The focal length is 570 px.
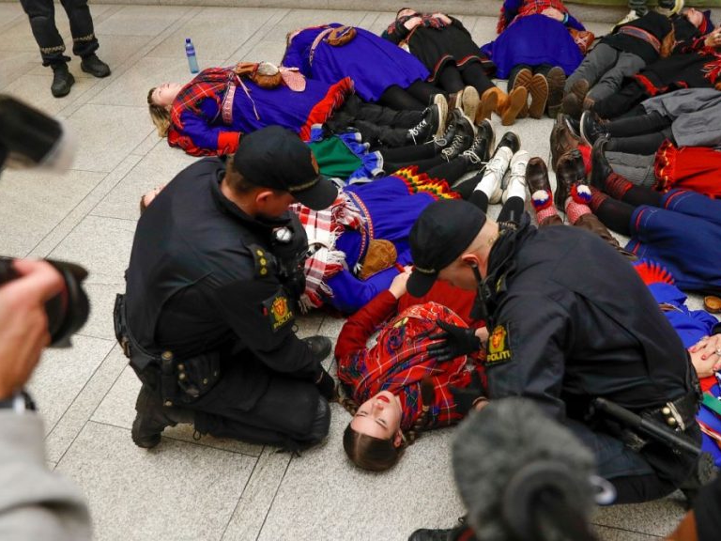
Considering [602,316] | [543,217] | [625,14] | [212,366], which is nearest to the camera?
[602,316]

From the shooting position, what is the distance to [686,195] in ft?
8.49

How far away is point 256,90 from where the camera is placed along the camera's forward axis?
3.42 m

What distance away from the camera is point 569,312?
140cm

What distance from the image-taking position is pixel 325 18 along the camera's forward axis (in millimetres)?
5382

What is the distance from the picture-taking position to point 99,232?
123 inches

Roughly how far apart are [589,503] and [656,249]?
221 cm

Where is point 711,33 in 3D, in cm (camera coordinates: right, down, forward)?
(237, -160, 373)

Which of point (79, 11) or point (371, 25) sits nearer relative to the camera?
point (79, 11)

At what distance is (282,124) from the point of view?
132 inches

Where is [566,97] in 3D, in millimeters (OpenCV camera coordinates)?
(1236, -1038, 3346)

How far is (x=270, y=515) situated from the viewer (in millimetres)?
1913

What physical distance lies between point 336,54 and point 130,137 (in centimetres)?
150

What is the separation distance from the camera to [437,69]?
382cm

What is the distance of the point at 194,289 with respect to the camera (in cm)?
166

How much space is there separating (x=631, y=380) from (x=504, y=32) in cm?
325

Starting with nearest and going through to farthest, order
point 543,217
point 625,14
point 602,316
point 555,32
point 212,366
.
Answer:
1. point 602,316
2. point 212,366
3. point 543,217
4. point 555,32
5. point 625,14

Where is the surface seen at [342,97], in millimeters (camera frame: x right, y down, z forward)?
(-112, -1078, 3543)

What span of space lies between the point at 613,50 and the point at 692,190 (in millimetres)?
1527

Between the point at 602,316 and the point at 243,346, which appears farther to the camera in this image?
the point at 243,346

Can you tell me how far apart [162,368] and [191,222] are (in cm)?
48

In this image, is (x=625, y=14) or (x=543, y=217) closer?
(x=543, y=217)

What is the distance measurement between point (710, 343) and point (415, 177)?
1.59 m
